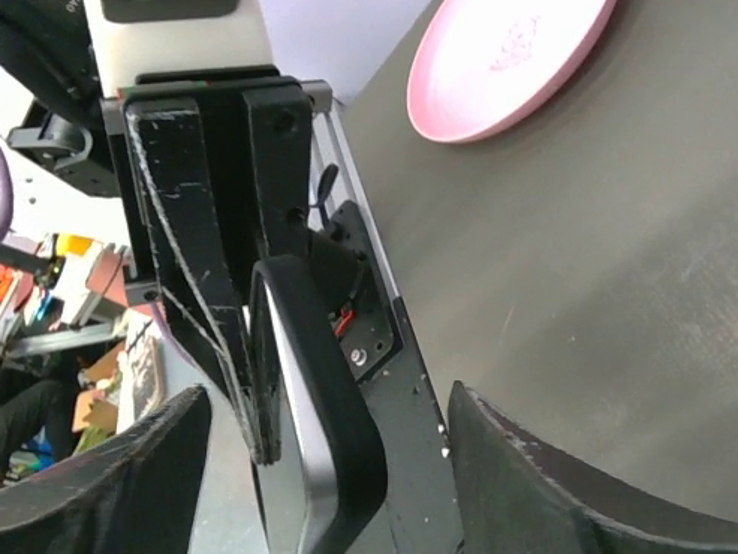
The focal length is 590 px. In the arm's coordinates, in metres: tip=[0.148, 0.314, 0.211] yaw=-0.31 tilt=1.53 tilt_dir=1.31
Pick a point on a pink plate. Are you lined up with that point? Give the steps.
Pink plate: at (518, 23)
Going straight down, the gripper lands at: (329, 398)
Error right in the image ≈ 0.016 m
Error up in the image ≈ 0.392 m
Image right, in the arm's axes = (cos(yaw), sin(yaw)) = (cos(-0.31), sin(-0.31)) = (0.952, -0.305)
Image up, in the arm's axes = (-sin(yaw), cos(yaw)) = (0.305, 0.952)
Move = error right × image right + error up × image up = 0.016 × (0.952, -0.305) + 0.392 × (0.305, 0.952) = (0.135, 0.368) m
Target = tip + move = (0.148, 0.314) + (0.135, 0.368) = (0.283, 0.682) m
Distance to move = √(0.135² + 0.368²) = 0.392 m
Lined up (within 0.02 m)? 0.392 ≥ 0.02, so no
